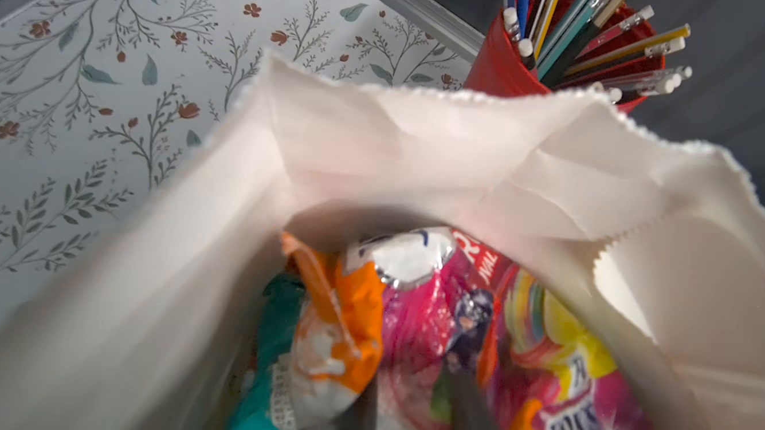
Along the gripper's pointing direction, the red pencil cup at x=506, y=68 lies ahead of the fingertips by 16.8 cm.
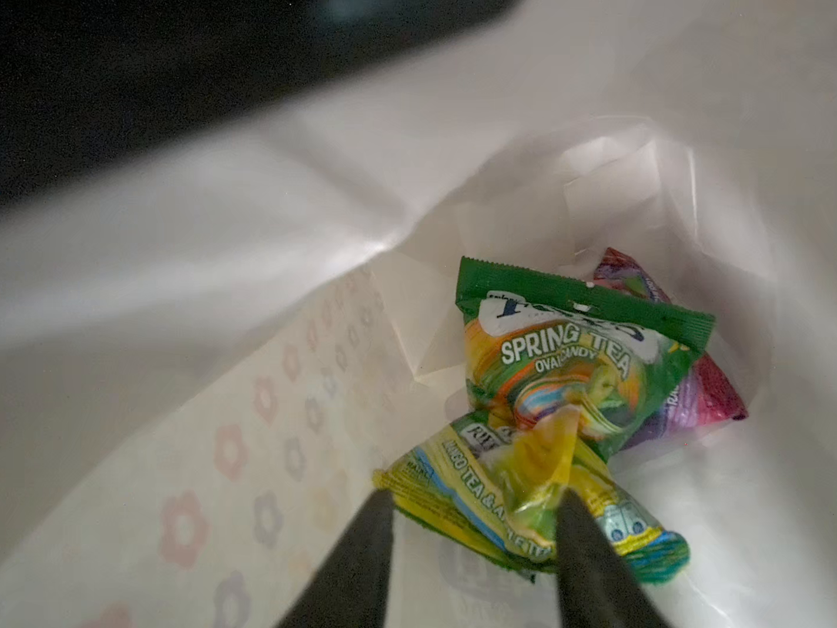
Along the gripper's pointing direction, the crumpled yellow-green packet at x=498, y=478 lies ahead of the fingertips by 4.5 cm.
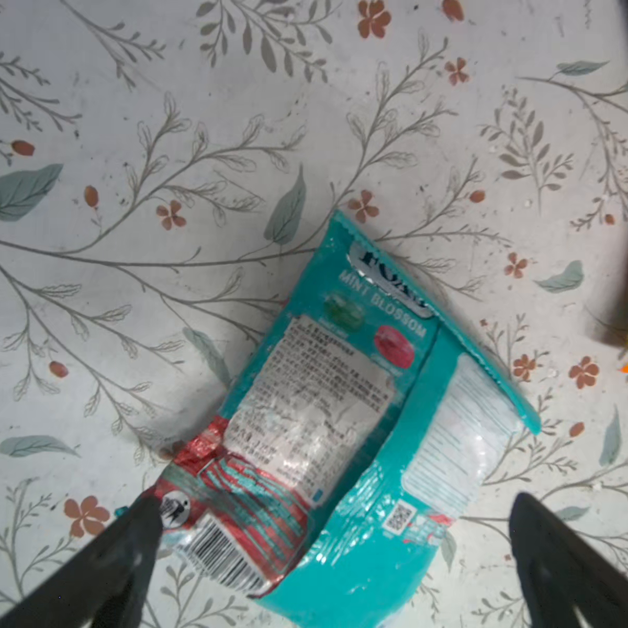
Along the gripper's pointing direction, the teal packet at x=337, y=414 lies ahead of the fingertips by 5.1 cm.
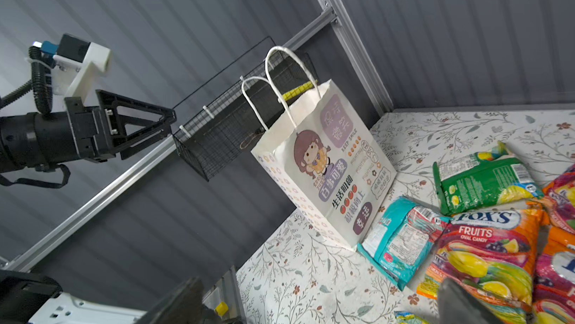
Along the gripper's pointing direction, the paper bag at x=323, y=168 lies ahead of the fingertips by 32.8 cm.
